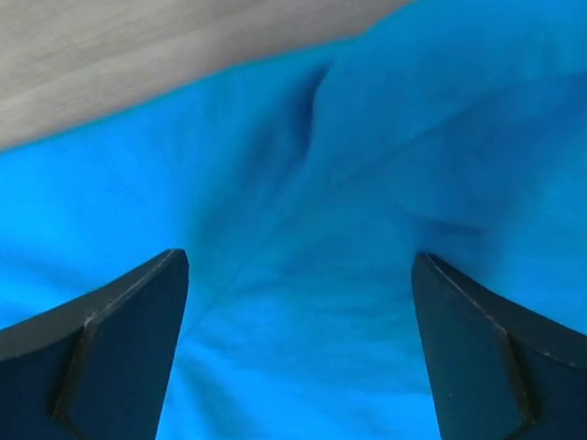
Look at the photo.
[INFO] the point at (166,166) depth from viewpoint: 17.0 centimetres
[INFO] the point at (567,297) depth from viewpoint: 14.1 centimetres
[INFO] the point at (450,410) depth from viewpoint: 11.2 centimetres
